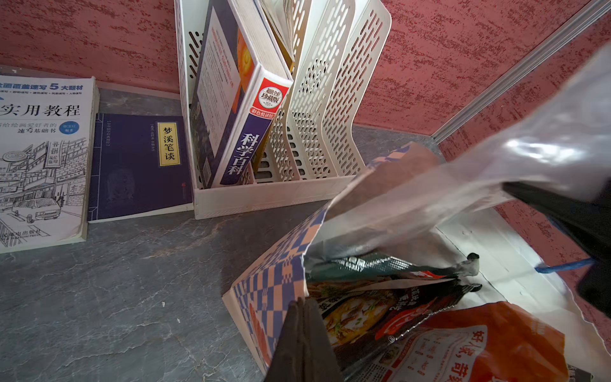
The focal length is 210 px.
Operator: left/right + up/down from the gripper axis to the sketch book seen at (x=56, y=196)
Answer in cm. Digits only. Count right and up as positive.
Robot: [-32, -5]
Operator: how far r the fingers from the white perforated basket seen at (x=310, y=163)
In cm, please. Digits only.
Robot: 42
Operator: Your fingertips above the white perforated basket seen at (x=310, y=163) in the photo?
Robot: no
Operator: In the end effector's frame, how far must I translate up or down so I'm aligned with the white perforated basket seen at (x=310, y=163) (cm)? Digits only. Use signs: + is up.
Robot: -9
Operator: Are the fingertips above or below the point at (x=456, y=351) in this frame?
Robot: above
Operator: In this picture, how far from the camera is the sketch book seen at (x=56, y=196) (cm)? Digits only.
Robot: 28
